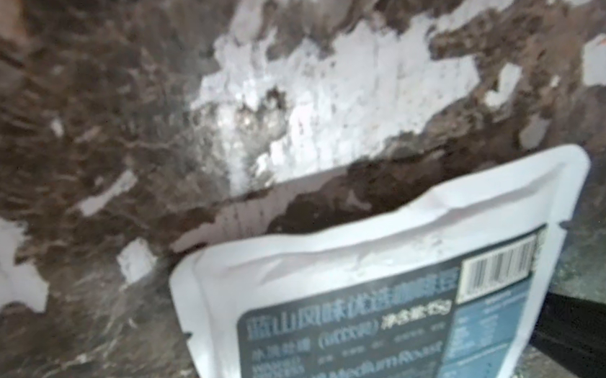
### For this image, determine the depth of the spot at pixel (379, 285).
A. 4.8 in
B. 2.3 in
A. 4.8 in

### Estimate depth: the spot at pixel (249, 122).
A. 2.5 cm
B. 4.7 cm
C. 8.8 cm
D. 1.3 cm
C. 8.8 cm

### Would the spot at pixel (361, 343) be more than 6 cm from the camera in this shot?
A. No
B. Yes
B. Yes

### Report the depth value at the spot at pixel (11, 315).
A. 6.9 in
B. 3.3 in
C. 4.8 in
B. 3.3 in

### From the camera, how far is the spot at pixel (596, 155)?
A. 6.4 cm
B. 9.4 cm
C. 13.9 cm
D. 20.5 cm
C. 13.9 cm

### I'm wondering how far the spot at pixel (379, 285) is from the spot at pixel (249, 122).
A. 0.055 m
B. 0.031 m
A. 0.055 m

